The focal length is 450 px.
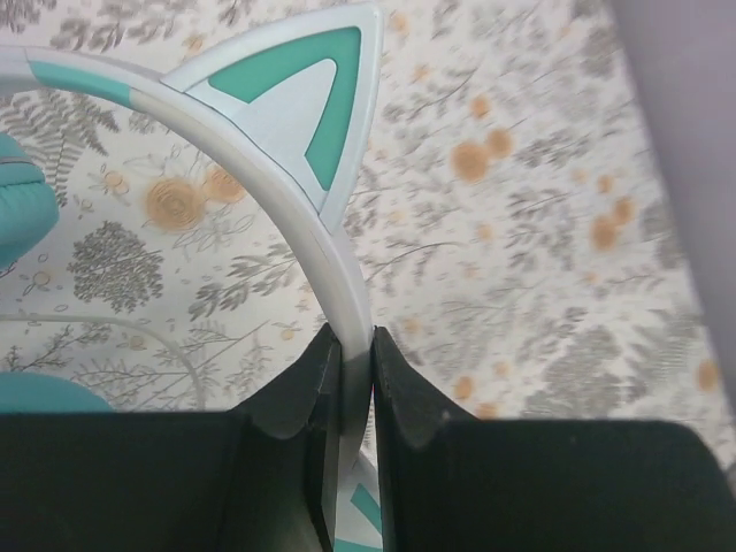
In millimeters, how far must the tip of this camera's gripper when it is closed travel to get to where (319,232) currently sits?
48

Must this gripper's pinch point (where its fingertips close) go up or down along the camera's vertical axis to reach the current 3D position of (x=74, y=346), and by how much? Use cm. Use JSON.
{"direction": "down", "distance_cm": 2.7}

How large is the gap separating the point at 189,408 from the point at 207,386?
0.020 meters

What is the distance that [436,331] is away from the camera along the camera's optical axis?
40.6cm

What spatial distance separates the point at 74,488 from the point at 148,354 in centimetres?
31.9

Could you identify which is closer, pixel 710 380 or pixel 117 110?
pixel 117 110

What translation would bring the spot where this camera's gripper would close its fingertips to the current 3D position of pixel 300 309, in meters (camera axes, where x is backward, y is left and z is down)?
(-0.211, 0.045, 0.006)

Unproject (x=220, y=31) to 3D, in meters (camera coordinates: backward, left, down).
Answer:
(-0.341, 0.106, -0.190)

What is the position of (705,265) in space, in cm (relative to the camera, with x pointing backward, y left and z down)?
(-54.6, -42.4, -1.8)

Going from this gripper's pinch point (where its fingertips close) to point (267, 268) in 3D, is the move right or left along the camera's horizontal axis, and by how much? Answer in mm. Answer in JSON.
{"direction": "left", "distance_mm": 70}

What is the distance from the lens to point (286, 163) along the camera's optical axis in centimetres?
11.0

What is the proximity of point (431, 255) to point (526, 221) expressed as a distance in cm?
11.4

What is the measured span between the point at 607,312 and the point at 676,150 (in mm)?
218

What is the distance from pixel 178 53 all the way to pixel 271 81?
0.913 feet

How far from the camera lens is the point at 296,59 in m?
0.105

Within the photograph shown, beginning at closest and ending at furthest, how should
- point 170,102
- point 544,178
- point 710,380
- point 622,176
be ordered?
point 170,102 < point 544,178 < point 622,176 < point 710,380

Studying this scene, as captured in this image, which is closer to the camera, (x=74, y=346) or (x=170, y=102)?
(x=170, y=102)

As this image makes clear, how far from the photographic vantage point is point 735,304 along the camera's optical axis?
1.764ft

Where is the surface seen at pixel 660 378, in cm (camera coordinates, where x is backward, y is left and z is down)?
(-51.7, -35.0, 11.5)

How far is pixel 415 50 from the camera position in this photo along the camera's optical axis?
1.321 feet

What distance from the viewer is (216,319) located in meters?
0.337

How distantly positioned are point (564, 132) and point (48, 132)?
18.00 inches

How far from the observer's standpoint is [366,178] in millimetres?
383

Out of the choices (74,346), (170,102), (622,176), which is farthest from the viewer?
(622,176)

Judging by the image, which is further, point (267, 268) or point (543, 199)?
point (543, 199)

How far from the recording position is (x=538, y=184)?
453 millimetres

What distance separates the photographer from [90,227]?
0.307 m
